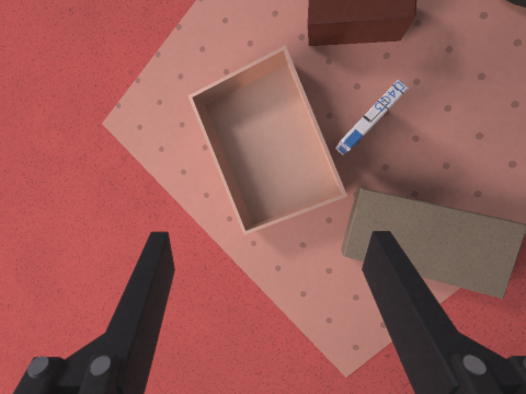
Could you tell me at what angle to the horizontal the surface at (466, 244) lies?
0°
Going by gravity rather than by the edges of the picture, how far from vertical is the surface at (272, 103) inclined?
90°
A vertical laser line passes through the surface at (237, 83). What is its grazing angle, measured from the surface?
2°
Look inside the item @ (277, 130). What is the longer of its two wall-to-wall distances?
100mm
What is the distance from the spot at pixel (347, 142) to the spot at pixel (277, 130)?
73mm
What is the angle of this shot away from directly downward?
11°
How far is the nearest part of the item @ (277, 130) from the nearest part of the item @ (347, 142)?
6mm
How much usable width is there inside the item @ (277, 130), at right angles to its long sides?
68mm
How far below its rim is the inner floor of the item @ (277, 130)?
26mm
